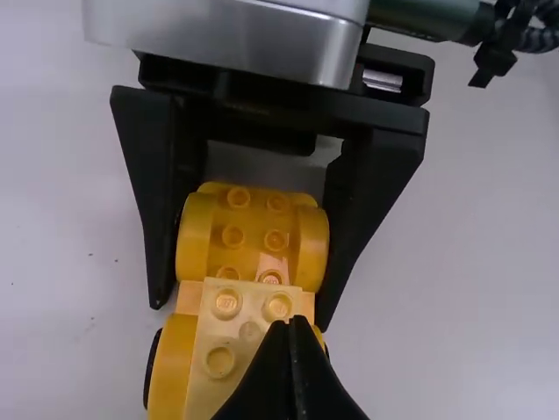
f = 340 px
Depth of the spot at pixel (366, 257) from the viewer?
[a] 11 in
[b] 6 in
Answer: b
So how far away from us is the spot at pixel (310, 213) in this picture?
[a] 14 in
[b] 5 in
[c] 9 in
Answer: b
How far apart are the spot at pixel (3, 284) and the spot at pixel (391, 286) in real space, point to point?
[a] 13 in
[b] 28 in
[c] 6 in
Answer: c
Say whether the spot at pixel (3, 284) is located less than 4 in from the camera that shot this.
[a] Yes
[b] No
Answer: b
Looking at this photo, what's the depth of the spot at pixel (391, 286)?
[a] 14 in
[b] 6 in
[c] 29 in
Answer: b
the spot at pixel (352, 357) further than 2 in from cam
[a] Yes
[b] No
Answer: a
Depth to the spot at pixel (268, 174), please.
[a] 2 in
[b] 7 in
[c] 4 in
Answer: b
